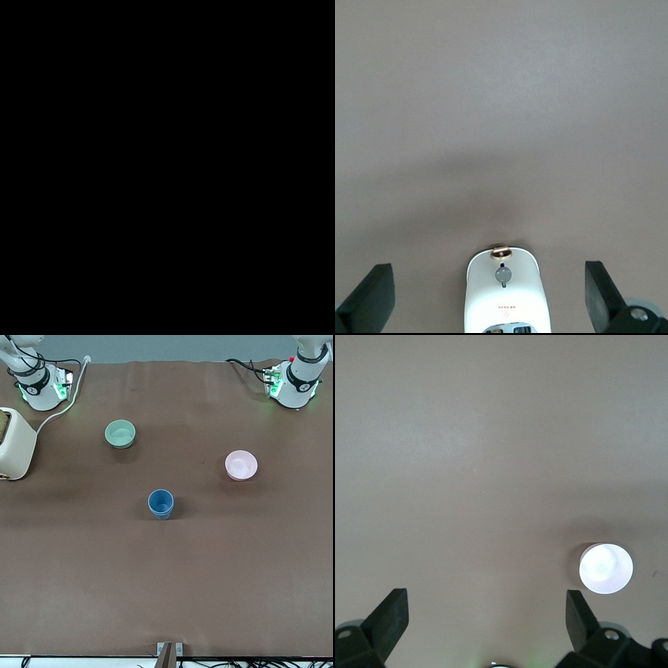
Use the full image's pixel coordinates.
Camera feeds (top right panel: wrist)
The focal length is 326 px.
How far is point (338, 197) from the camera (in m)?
0.602
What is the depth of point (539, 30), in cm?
57.8
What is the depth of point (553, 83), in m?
0.591
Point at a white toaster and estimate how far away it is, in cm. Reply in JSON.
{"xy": [508, 299], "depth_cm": 47.4}
